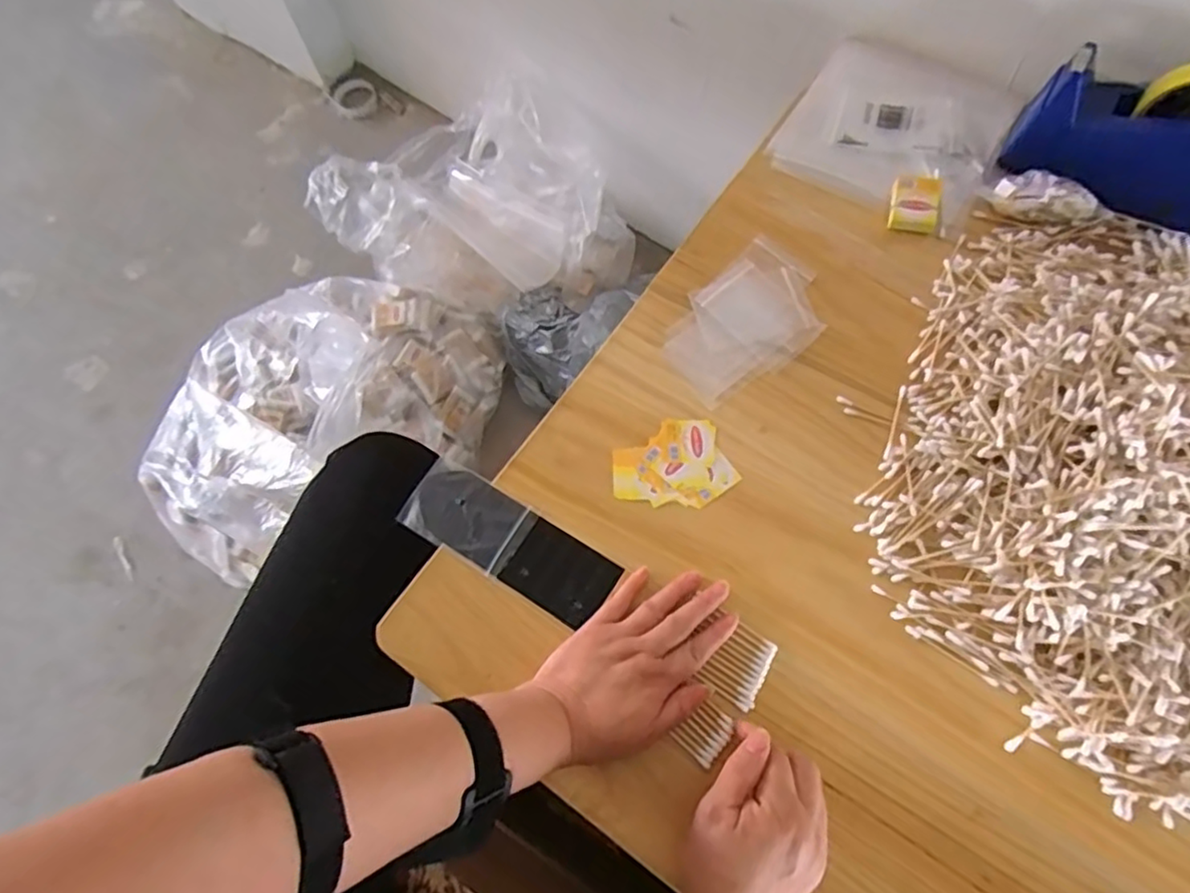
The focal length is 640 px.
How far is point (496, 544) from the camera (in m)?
0.524
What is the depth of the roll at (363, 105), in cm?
137.4
